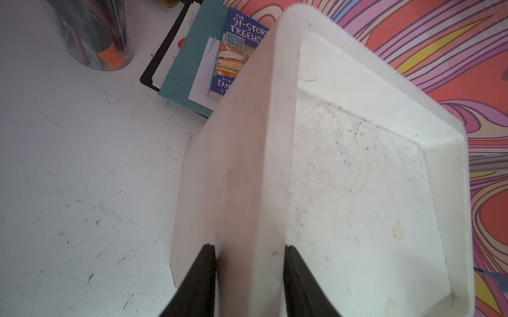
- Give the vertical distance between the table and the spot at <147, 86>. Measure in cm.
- Its height is 0.0 centimetres.
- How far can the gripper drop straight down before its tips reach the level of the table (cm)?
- The drop is 23.3 centimetres.
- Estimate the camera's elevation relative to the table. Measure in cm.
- It's 32.4 centimetres up.
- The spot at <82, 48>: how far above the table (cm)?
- Its height is 3.1 centimetres.
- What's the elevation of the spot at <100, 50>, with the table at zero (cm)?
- Its height is 3.6 centimetres.
